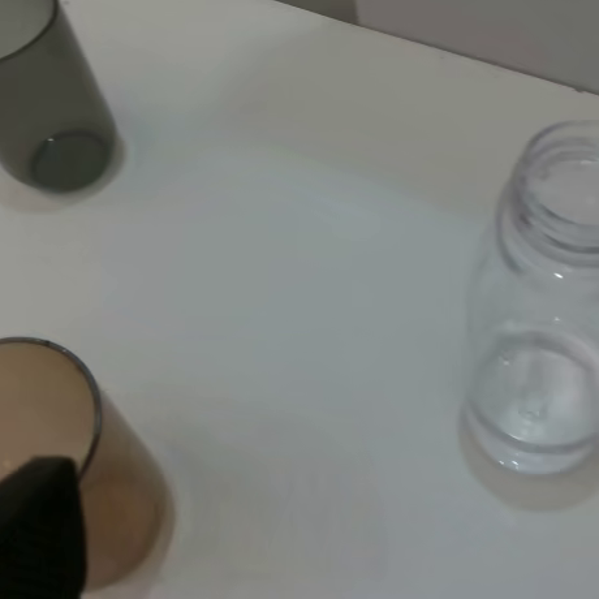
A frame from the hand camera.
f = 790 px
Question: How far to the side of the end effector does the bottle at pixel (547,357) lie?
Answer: right 99 millimeters

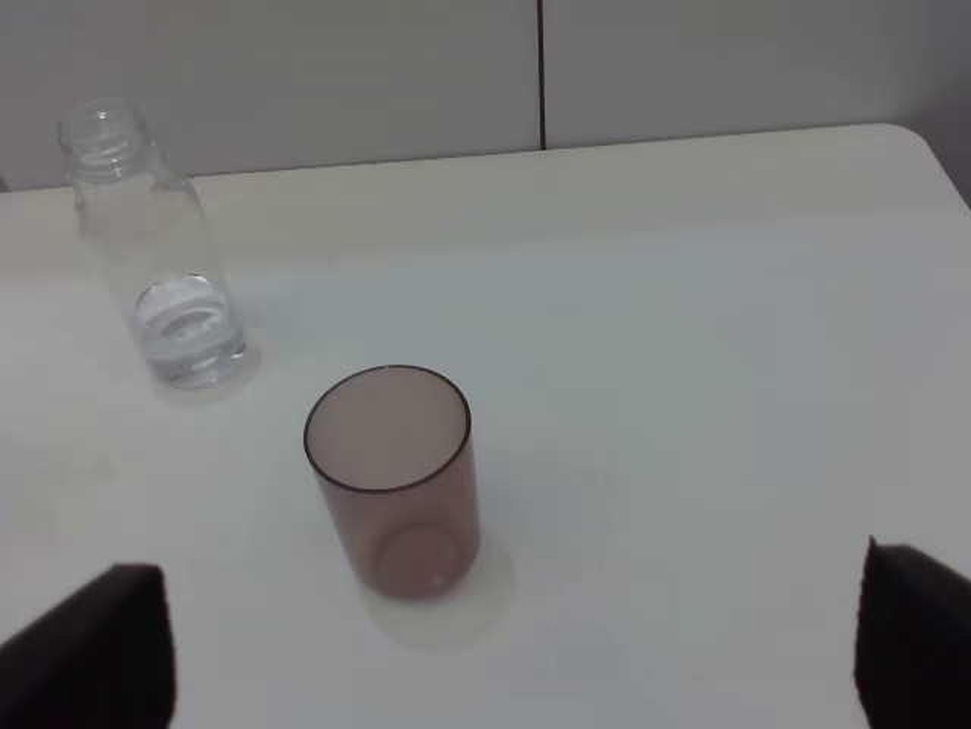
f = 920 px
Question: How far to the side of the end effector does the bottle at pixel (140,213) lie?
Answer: left 174 millimeters

